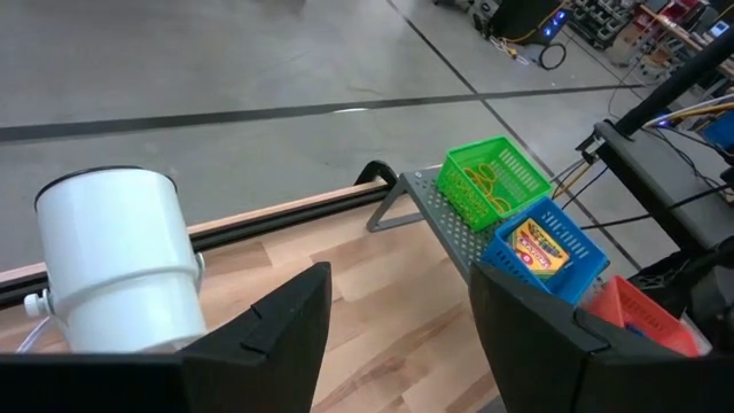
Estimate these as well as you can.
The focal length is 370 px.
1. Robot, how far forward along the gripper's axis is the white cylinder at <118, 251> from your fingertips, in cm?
Roughly 15 cm.
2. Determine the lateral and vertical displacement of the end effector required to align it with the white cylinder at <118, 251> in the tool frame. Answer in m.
Shift 0.20 m left and 0.07 m down.
